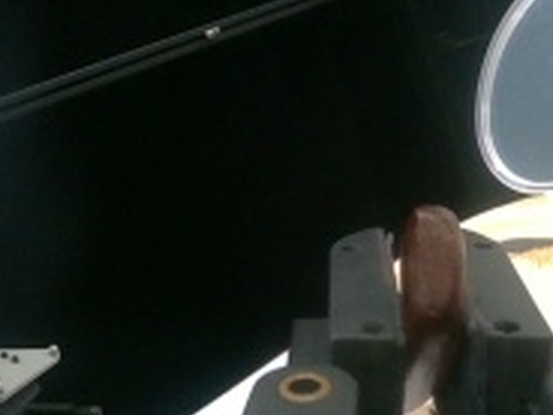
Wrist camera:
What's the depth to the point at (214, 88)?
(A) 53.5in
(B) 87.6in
A
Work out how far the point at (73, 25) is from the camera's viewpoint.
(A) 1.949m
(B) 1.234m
B
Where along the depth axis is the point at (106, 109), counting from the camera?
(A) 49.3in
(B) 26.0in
A
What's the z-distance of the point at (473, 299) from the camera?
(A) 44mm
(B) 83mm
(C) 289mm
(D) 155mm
B
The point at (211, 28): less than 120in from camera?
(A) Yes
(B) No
A
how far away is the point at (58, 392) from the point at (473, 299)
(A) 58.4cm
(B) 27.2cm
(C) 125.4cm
C
